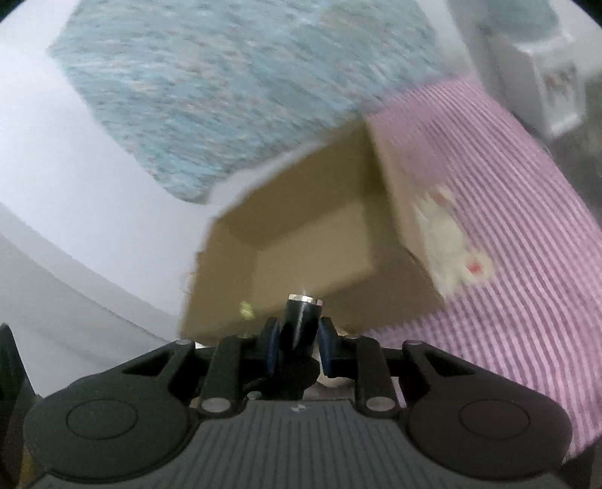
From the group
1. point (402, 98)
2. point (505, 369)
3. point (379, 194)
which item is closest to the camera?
point (505, 369)

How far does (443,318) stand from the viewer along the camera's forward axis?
241mm

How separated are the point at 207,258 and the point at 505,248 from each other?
395 millimetres

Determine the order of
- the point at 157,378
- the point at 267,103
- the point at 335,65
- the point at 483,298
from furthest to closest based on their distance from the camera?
the point at 267,103 → the point at 335,65 → the point at 483,298 → the point at 157,378

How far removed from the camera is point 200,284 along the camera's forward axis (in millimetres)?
391

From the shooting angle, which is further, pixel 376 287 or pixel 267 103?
pixel 267 103

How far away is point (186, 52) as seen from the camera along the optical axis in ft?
2.306

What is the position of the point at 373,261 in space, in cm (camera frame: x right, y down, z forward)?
(8.8, 0.6, 33.2)

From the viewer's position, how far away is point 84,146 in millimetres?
802

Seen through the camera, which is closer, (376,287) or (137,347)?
(376,287)

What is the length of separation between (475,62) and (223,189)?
1.173 metres

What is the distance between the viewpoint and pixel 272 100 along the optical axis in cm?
86.9

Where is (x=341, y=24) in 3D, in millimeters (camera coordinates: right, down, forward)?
(128, -719, 642)

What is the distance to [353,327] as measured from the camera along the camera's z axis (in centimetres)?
27.2

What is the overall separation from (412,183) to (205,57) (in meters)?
0.823

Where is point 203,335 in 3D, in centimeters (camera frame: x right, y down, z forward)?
(-11.3, 9.3, 31.0)

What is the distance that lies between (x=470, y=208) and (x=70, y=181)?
3.683 ft

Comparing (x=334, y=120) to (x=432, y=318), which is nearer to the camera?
(x=432, y=318)

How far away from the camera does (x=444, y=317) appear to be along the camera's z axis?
0.791ft

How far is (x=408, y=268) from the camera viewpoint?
18.8cm

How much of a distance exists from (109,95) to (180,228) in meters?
0.654

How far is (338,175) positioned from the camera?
371 millimetres

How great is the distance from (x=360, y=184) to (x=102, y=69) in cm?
108.2
